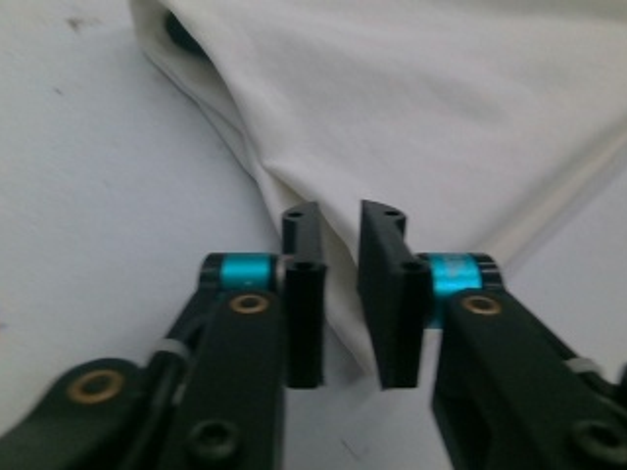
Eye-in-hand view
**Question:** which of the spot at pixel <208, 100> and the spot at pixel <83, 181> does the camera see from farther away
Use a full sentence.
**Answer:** Of the pair the spot at pixel <208, 100> and the spot at pixel <83, 181>, the one farther out is the spot at pixel <208, 100>.

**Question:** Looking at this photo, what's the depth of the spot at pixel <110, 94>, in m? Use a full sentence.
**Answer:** Relative to the camera, the spot at pixel <110, 94> sits at a depth of 0.164 metres.

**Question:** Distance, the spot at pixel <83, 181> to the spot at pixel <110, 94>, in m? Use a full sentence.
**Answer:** The spot at pixel <83, 181> and the spot at pixel <110, 94> are 0.043 metres apart.

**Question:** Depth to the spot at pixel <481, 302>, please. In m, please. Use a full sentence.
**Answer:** The camera depth at the spot at pixel <481, 302> is 0.075 metres.

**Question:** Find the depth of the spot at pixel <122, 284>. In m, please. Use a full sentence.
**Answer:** The depth of the spot at pixel <122, 284> is 0.125 metres.

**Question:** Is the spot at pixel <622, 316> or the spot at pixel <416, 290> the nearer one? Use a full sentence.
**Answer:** In this photo, of the spot at pixel <622, 316> and the spot at pixel <416, 290>, the one closer to the camera is the spot at pixel <416, 290>.

